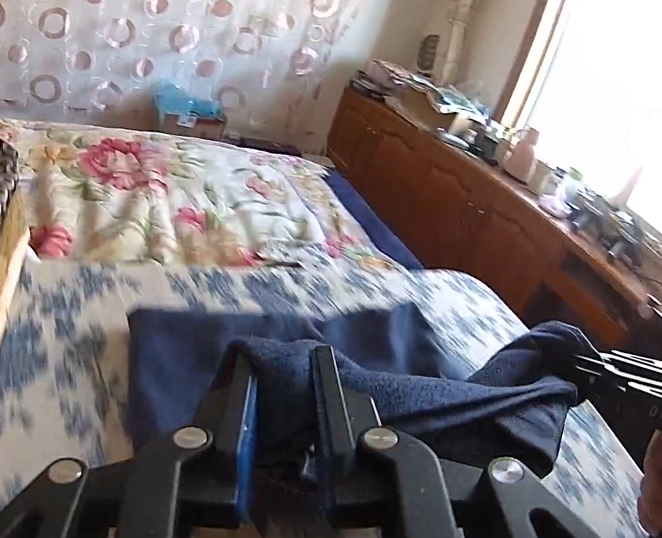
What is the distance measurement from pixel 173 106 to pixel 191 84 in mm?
189

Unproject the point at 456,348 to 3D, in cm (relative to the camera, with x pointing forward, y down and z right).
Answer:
(41.6, 8.4, 13.3)

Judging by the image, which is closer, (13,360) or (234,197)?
(13,360)

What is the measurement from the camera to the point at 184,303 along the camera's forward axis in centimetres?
32.1

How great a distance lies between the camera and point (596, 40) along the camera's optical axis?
145.1 centimetres

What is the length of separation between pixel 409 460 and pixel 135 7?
1.968 meters

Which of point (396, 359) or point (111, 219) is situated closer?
point (396, 359)

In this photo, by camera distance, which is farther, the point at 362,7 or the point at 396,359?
the point at 362,7

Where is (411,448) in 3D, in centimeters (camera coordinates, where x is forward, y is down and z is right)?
(7.3, 3.4, 1.6)

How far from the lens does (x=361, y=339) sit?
33.0 centimetres

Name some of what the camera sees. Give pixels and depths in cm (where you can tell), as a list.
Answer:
- navy blue garment (426, 398)
- floral quilt (171, 197): 95.6 cm
- cluttered wooden sideboard (492, 210): 148.1 cm

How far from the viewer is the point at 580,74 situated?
1.562m

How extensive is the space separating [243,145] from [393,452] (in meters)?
2.010

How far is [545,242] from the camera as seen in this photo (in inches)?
51.56

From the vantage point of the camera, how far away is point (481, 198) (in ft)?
4.989

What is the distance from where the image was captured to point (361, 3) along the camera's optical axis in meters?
1.859

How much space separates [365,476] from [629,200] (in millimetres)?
1902

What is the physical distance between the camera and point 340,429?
0.081 m
